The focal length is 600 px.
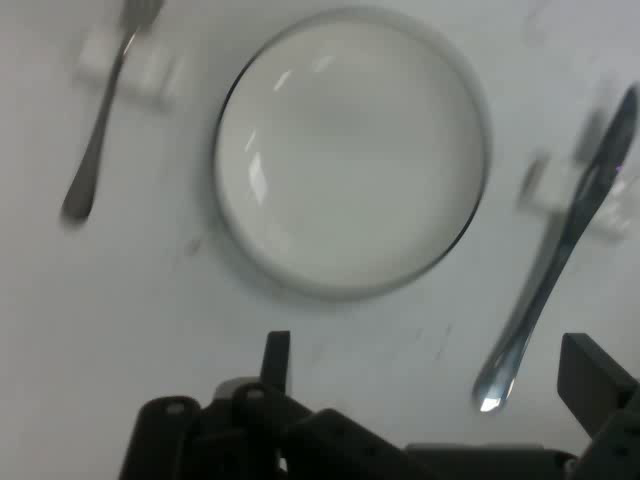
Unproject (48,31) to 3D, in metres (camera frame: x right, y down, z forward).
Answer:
(-0.192, -0.147, 0.430)

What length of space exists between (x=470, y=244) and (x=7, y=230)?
32.7 cm

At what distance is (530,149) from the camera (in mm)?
425

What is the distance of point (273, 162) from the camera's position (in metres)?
0.418

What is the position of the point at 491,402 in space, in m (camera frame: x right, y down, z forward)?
(0.118, 0.113, 0.421)

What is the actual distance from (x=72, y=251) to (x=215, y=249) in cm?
10.1

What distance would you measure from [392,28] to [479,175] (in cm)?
11.5

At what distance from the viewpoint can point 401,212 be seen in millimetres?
418

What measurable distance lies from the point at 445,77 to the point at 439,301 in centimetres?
15.4

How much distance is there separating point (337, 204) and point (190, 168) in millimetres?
107

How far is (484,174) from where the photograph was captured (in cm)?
41.1

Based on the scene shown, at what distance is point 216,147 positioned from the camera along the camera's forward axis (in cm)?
41.1

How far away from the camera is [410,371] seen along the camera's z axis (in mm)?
423

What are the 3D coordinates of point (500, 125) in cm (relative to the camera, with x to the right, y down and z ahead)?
(12.6, -8.0, 42.6)

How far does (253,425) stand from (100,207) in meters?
0.344

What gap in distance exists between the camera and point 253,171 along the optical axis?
1.362ft

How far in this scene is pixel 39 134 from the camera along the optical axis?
43.1 cm

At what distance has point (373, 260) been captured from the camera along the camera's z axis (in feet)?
1.364
